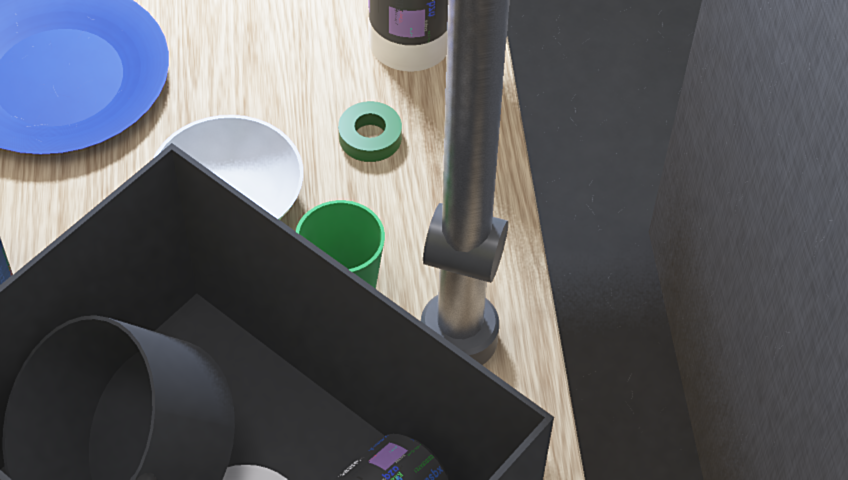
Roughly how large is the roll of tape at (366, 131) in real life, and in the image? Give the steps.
Real span ≈ 6.3 cm
Edges: (338, 131), (401, 131)
Span in the image = 401 - 338 = 63 px
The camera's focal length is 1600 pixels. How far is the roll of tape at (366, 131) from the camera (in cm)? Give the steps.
Depth = focal length · real span / span in the image = 1600 · 6.3 / 63 = 160.0 cm
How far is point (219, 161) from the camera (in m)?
1.592
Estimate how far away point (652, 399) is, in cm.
242.2
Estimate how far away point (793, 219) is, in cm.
182.9
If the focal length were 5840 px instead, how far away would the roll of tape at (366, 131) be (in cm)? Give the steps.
Depth = focal length · real span / span in the image = 5840 · 6.3 / 63 = 584.0 cm
